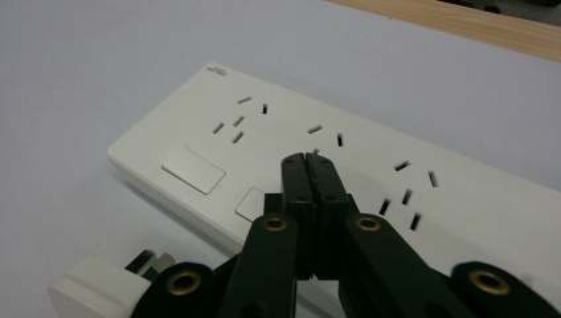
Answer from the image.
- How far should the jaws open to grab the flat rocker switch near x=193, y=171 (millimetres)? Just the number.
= 14
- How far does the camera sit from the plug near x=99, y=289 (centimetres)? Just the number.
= 9.4
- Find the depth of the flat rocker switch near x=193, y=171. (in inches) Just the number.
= 5.2
